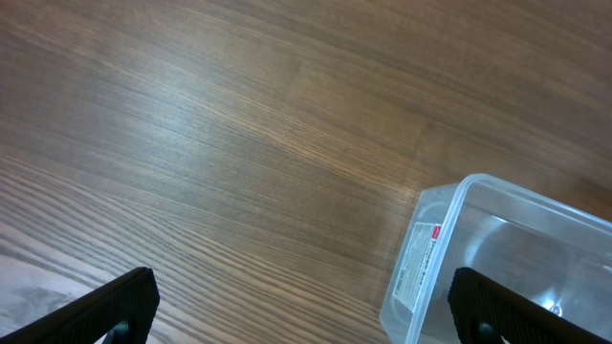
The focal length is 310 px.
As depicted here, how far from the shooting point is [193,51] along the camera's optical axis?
0.345 meters

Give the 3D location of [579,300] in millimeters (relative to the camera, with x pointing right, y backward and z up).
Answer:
(327, -369, -153)

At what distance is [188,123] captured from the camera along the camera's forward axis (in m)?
0.337

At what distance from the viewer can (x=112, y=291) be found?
75 mm

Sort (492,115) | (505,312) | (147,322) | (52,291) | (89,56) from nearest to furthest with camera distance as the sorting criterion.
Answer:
(505,312)
(147,322)
(52,291)
(89,56)
(492,115)

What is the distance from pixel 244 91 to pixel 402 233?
24.0 cm

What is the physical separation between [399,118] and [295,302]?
0.238 meters

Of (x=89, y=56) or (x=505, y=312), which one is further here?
(x=89, y=56)

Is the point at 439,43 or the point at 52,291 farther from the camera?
the point at 439,43

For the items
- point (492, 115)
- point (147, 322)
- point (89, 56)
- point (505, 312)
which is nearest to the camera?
point (505, 312)

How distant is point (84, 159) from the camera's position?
32.3cm

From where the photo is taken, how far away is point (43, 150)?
0.319m

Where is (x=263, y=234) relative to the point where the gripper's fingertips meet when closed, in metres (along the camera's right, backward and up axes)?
(-0.046, -0.241, -0.033)

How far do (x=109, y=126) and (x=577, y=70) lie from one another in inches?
22.29

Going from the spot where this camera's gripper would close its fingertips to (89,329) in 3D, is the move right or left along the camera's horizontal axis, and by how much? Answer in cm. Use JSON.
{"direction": "left", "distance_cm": 4.6}

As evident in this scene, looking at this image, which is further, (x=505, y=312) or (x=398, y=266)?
(x=398, y=266)

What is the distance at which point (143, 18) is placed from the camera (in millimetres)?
342

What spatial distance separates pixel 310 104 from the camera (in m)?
0.353

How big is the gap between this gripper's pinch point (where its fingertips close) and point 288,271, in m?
0.252

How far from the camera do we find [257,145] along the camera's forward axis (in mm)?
343

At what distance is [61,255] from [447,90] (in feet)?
1.515

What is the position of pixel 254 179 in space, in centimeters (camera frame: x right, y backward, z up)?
(-5.7, -34.0, -0.7)

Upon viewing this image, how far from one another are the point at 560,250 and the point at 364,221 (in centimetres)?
24.6

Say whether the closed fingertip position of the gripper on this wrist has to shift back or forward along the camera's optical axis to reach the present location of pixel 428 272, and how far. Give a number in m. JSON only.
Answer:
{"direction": "forward", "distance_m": 0.166}

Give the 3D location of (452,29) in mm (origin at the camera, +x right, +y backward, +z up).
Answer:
(180, -380, 178)

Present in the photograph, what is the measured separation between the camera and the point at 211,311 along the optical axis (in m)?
0.324

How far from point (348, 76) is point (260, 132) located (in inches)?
4.77
